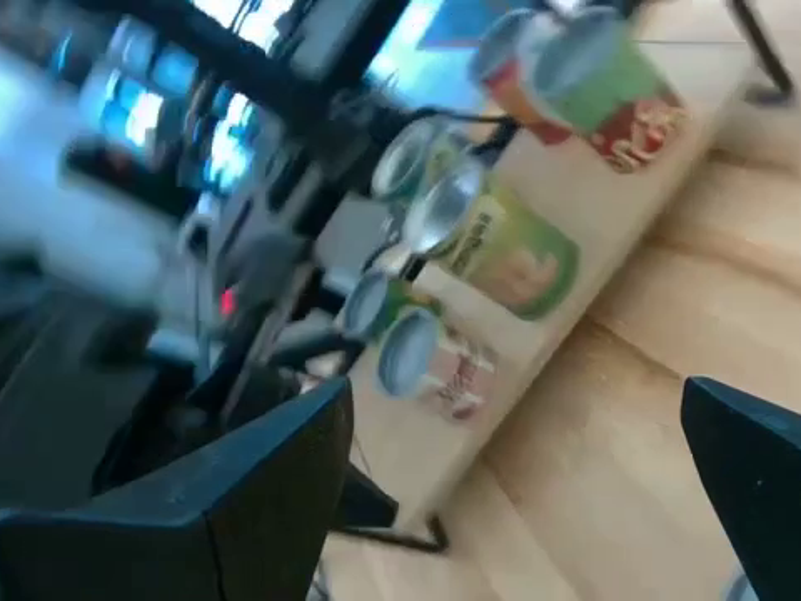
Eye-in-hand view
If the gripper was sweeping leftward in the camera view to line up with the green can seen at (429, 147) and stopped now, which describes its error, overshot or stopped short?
stopped short

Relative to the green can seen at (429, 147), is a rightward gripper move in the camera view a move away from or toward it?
away from

